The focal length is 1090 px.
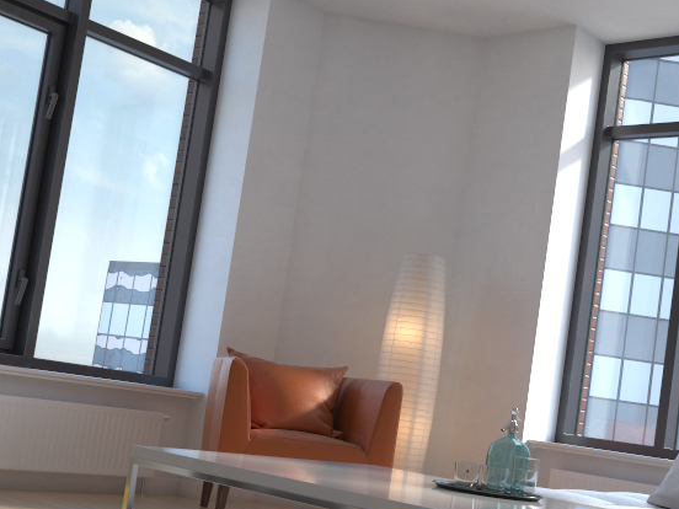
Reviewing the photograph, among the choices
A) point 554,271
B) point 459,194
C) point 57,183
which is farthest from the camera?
point 459,194

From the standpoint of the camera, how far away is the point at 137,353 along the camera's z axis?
6331 mm

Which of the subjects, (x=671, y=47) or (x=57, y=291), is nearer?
(x=57, y=291)

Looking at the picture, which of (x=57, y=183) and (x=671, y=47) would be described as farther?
(x=671, y=47)

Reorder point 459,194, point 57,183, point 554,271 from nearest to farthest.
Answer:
point 57,183
point 554,271
point 459,194

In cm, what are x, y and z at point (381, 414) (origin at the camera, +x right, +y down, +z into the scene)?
(21, 78, 529)

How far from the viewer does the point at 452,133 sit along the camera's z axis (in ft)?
22.1

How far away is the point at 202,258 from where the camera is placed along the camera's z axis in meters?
6.41

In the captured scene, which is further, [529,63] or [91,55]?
[529,63]

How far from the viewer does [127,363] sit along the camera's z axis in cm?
628

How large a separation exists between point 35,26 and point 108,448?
224cm

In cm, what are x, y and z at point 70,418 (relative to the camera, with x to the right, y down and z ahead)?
(-136, 83, 551)

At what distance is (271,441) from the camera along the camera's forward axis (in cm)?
513

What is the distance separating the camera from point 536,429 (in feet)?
20.2

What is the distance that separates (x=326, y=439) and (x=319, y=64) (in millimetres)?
2528

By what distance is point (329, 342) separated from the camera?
6.53 metres

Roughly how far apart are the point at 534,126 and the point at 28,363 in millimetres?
3147

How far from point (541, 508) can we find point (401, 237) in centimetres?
385

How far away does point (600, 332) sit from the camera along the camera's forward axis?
251 inches

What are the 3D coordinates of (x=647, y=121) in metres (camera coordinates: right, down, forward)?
(1.81, -0.78, 6.46)

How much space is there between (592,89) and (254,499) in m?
3.15

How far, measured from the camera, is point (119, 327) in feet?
20.5

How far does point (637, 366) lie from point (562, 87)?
1.66 metres
